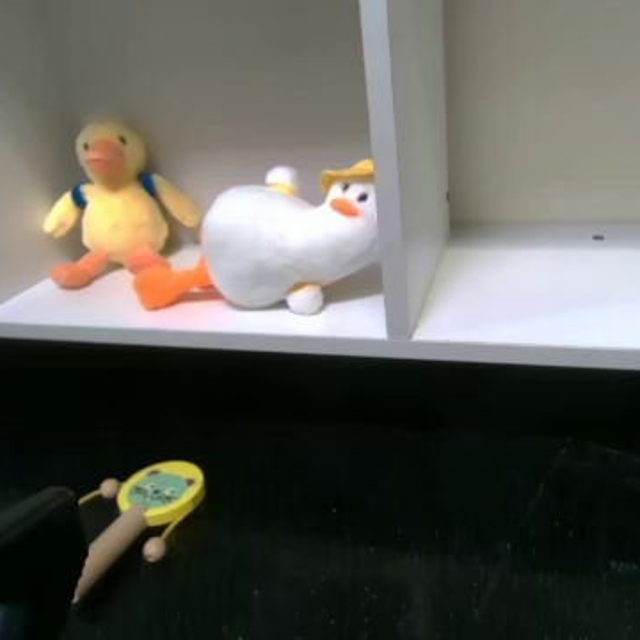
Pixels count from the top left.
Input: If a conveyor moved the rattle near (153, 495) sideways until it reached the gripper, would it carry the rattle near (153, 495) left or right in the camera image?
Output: right
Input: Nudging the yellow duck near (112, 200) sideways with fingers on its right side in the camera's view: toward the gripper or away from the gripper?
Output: away from the gripper
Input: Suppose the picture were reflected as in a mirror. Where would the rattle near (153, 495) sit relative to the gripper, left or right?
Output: right
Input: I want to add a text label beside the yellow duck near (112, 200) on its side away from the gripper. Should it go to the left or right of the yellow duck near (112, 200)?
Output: left
